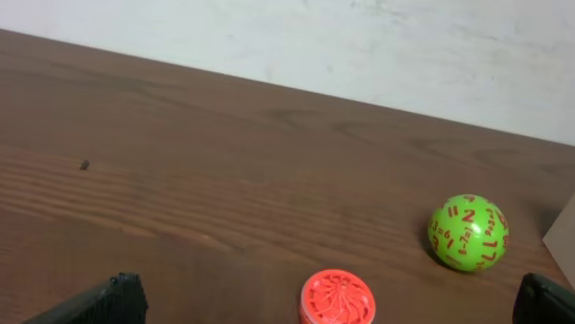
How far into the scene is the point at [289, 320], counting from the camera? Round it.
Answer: 0.27 meters
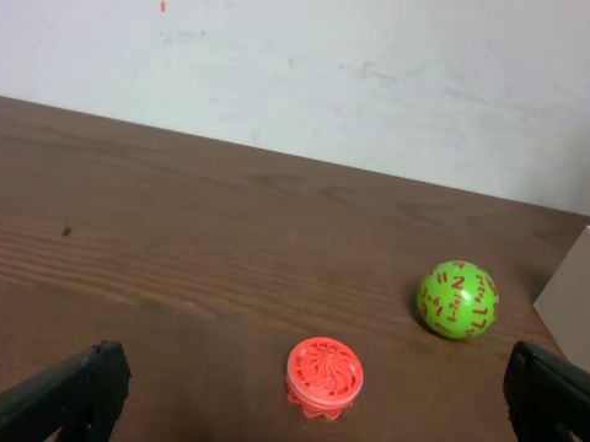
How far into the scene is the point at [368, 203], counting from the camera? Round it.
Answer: 0.53 meters
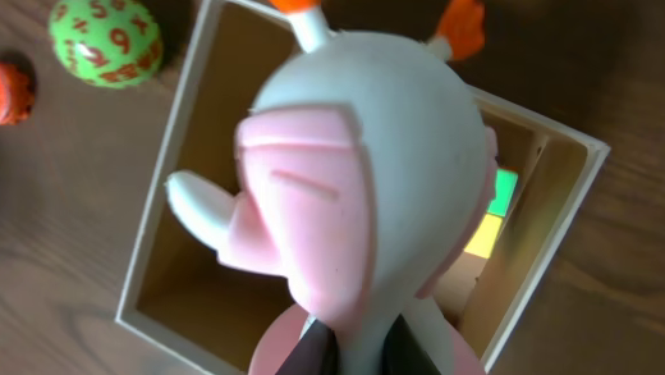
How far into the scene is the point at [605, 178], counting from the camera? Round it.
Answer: 0.24 meters
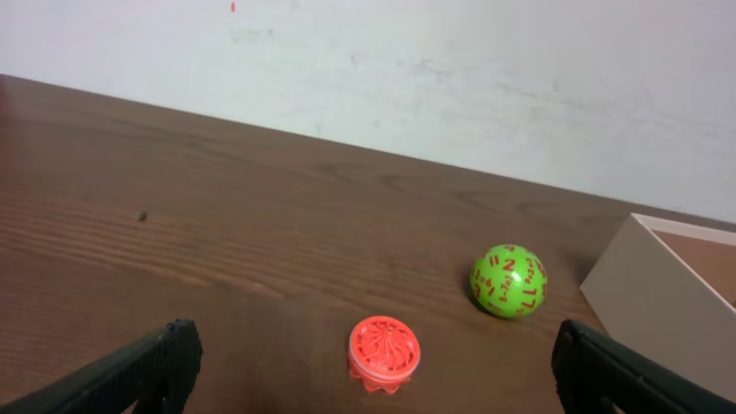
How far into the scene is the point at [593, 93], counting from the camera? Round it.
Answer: 0.55 meters
